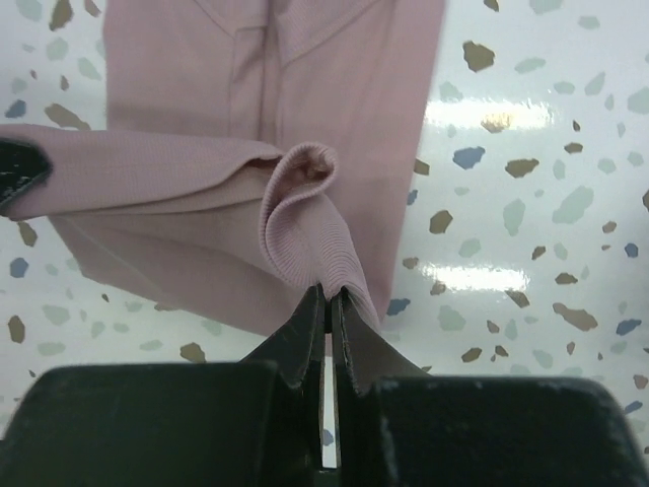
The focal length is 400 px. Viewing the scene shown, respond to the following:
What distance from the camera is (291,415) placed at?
1.82 inches

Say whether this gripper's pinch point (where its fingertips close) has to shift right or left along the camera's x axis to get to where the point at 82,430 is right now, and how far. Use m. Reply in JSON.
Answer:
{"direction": "left", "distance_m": 0.018}

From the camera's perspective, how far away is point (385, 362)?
0.080 metres

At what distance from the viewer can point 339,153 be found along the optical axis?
24.2 centimetres

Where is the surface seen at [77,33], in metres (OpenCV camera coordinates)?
(-0.154, -0.131, 0.239)

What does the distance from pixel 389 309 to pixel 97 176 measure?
0.179 meters

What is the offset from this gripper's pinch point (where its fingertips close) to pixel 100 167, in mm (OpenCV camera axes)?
(-98, -53, 20)

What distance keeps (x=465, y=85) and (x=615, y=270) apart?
14.7cm

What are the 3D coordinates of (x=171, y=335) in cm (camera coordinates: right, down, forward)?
(-11.0, 5.9, 27.2)

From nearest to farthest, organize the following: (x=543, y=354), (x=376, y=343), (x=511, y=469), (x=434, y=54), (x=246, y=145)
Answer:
(x=511, y=469) < (x=376, y=343) < (x=246, y=145) < (x=434, y=54) < (x=543, y=354)

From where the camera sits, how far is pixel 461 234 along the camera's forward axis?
0.247 m

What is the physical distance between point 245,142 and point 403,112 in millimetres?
99

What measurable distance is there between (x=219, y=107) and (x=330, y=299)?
0.545 feet

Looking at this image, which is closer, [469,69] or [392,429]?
[392,429]

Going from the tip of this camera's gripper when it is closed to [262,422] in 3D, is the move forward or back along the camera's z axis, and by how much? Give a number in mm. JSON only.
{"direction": "back", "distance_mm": 117}

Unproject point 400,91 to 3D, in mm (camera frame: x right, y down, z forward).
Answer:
(40, -93, 234)

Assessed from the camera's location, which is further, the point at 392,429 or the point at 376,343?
the point at 376,343

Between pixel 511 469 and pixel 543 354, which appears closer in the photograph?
pixel 511 469

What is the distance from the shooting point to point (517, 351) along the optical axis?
259mm

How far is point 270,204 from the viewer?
0.519ft

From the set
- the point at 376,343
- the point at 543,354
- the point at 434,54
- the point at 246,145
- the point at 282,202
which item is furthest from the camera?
the point at 543,354

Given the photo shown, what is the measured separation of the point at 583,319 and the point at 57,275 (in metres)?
0.350

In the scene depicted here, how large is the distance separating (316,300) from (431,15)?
190mm

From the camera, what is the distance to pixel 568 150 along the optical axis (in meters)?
0.234

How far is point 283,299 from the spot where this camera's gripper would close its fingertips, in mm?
94

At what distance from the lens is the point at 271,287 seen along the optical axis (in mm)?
235

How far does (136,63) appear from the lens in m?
0.240
